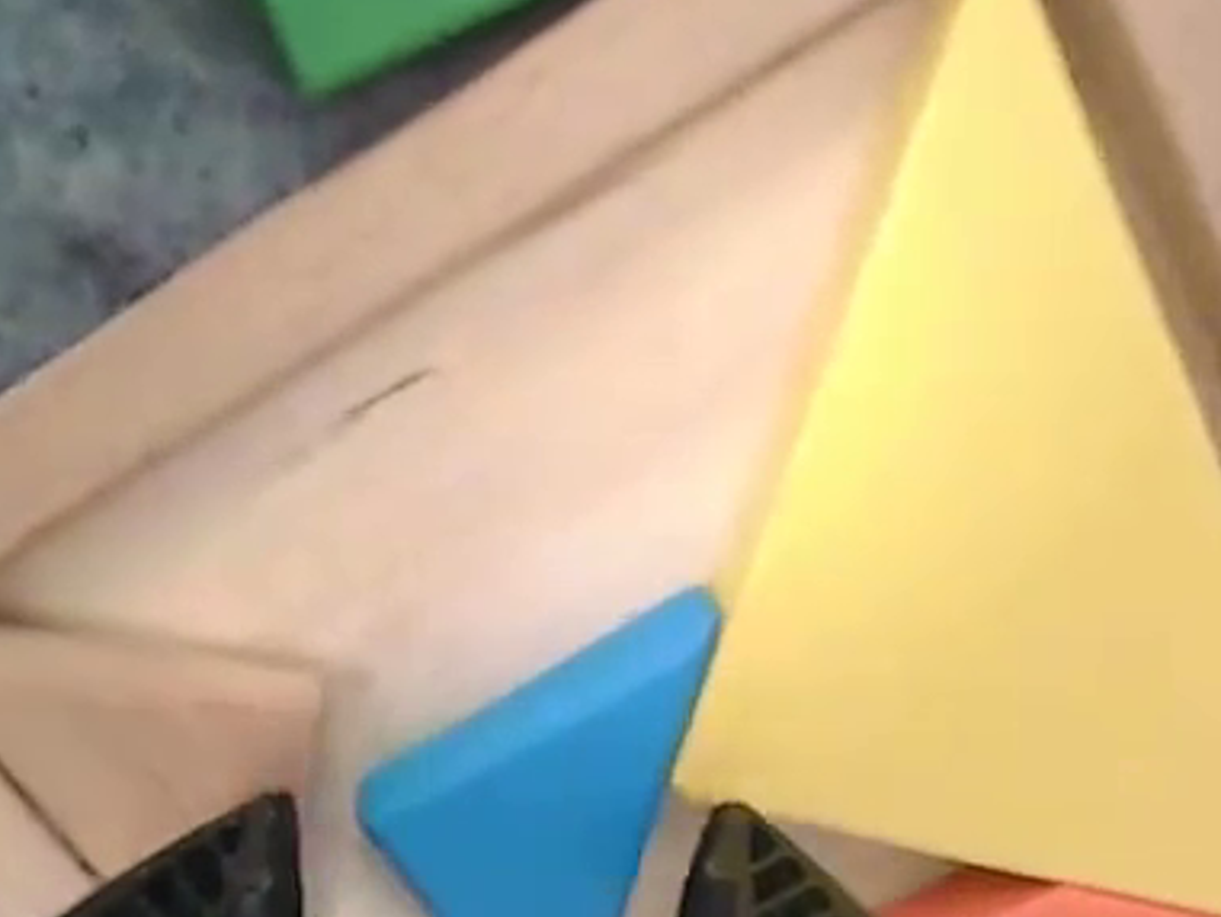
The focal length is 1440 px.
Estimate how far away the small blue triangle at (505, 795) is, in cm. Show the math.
Physical size ≈ 2.4 cm
Endpoints: (391, 759), (648, 842)
Size in pixels = √((648 − 391)² + (842 − 759)²) = 270 px
Distance from the camera = focal length × physical size / size in pixels = 1440 × 2.4 / 270 = 12.8 cm
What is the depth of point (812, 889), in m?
0.11
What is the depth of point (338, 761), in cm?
12.9
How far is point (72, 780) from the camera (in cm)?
12.5
